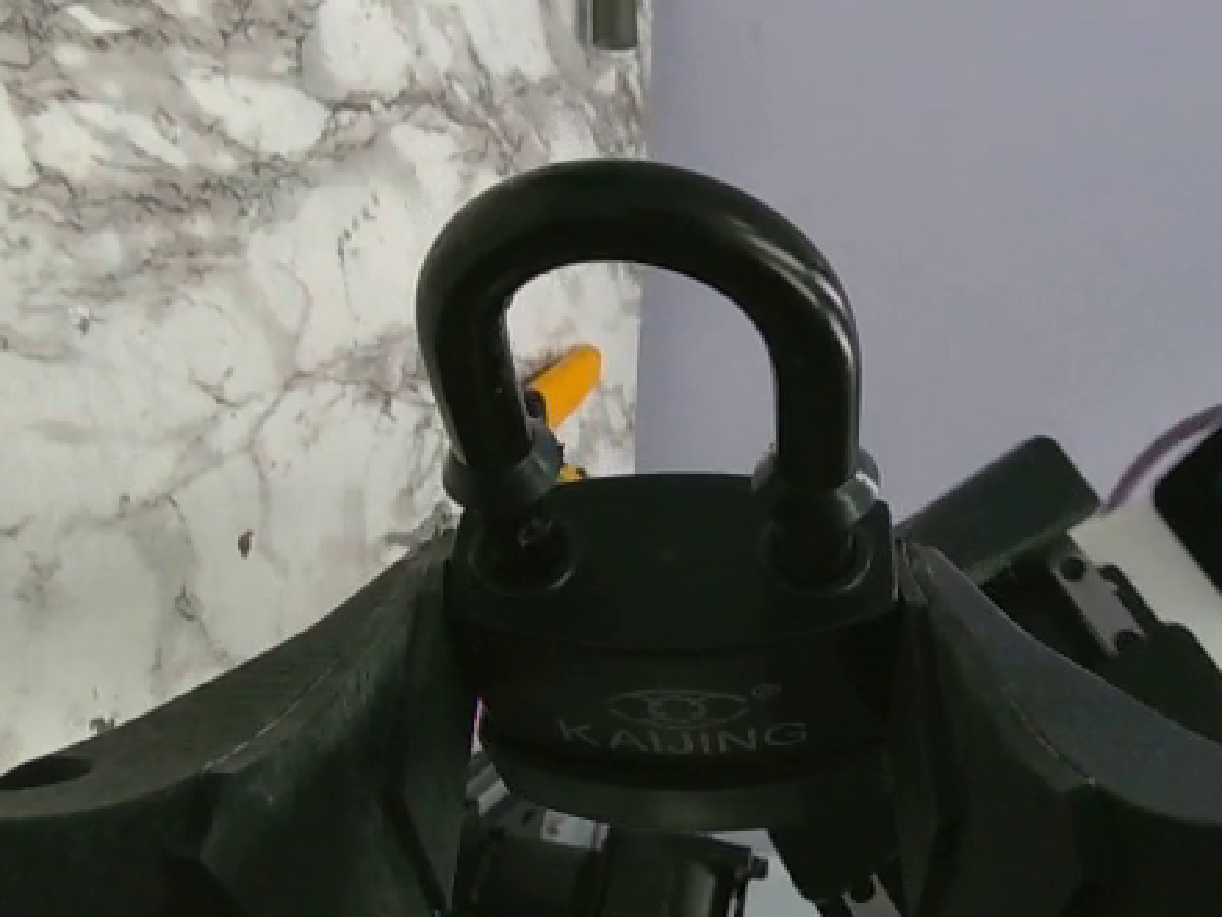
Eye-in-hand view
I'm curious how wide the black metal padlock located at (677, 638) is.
0.045 metres
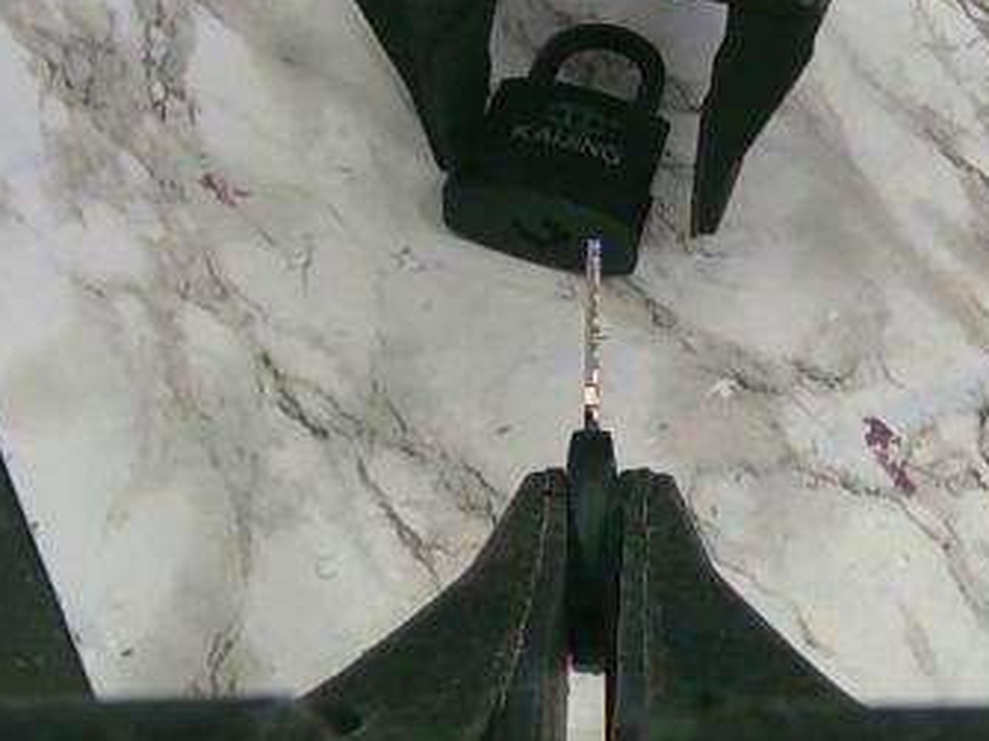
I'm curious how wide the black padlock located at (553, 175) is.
0.051 metres
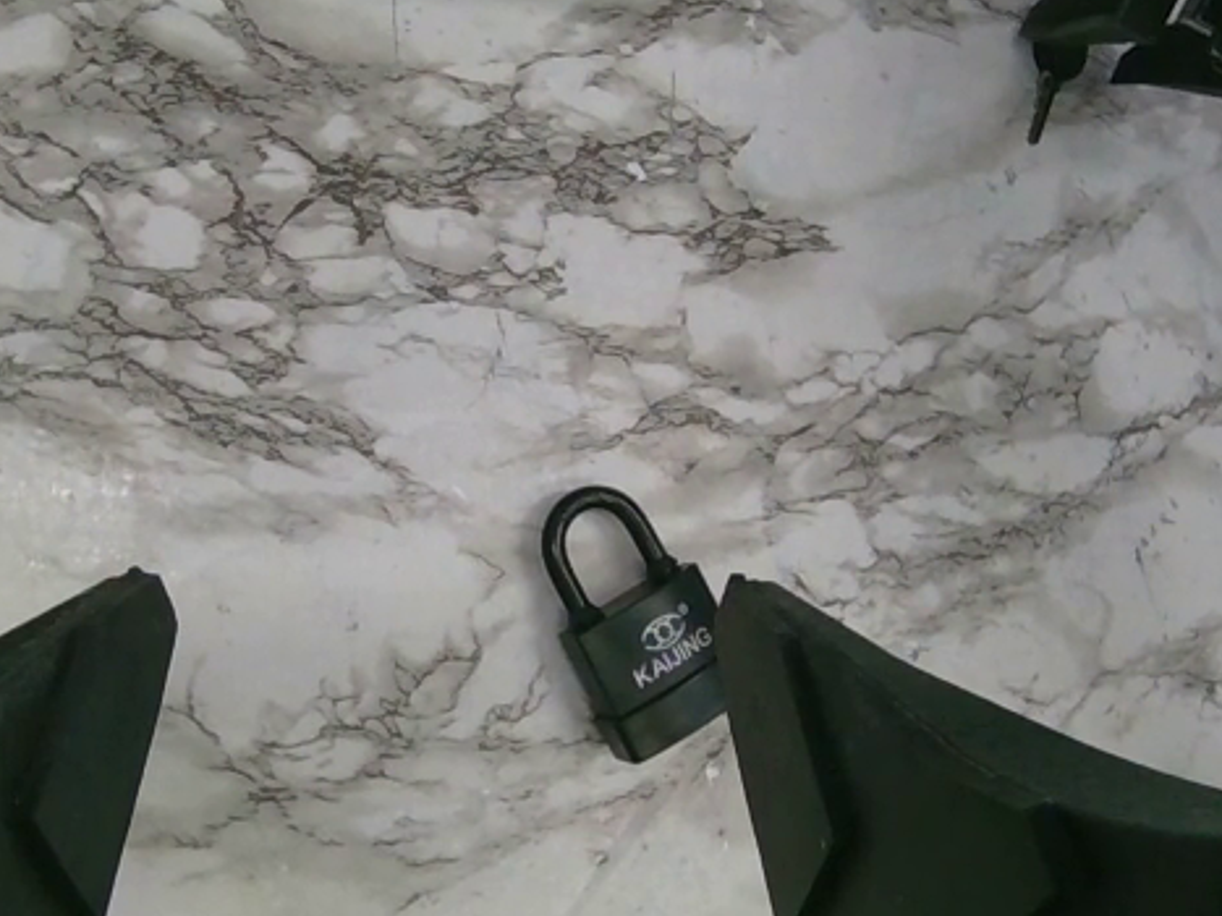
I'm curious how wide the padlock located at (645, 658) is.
0.053 metres
